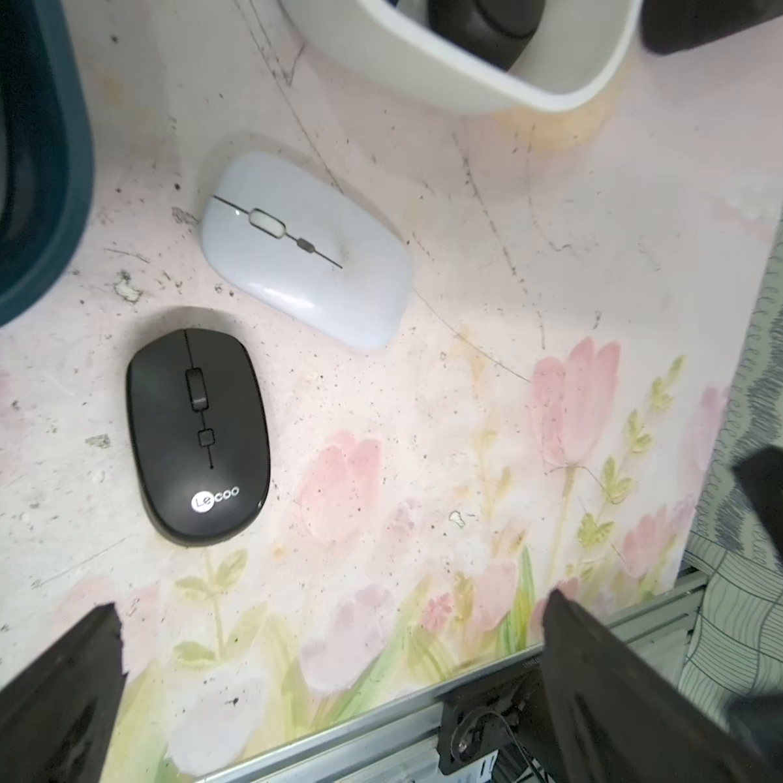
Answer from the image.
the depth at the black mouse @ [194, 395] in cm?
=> About 18.7 centimeters
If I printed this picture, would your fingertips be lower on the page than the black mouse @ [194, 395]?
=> Yes
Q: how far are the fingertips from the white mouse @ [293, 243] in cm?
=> About 14.4 centimeters
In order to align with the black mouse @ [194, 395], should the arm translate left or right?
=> Left
